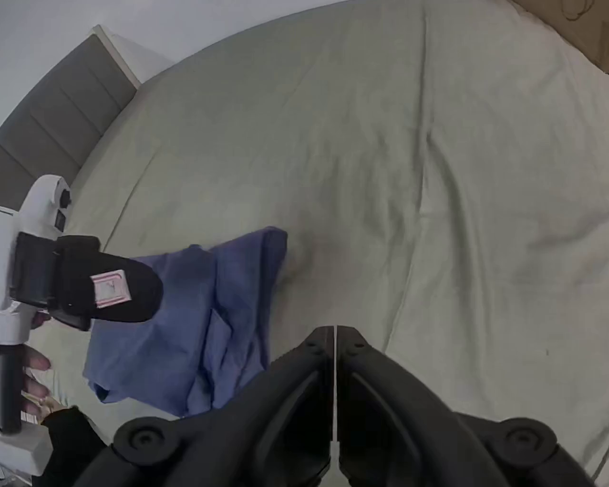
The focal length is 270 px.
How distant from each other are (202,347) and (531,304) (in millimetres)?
284

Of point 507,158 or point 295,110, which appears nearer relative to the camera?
point 507,158

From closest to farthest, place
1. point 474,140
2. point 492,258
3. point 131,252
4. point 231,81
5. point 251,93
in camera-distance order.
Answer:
point 492,258
point 474,140
point 131,252
point 251,93
point 231,81

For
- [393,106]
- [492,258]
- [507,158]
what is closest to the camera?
[492,258]

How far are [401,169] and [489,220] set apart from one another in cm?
10.6

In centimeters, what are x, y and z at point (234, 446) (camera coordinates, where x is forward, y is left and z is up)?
(4.8, 1.6, -4.4)

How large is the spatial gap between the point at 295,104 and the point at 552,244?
0.390 m

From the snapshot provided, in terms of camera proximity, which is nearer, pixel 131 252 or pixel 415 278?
pixel 415 278

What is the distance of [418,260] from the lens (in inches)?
8.54

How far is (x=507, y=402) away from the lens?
141mm

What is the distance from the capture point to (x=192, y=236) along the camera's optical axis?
32.8cm

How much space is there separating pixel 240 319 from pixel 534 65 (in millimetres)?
556

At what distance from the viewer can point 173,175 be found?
1.363ft

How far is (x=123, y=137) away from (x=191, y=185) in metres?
0.512

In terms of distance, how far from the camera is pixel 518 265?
0.180 meters

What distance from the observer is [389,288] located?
8.51 inches

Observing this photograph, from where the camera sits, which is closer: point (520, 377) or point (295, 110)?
point (520, 377)

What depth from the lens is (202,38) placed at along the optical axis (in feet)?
2.655

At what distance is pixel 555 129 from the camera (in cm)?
21.0

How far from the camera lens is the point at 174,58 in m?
0.885

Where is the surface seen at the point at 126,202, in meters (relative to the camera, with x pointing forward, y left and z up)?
(0.444, 0.341, 0.070)

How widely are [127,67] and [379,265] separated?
1365 millimetres

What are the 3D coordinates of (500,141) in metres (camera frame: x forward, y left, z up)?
(0.234, -0.218, 0.111)
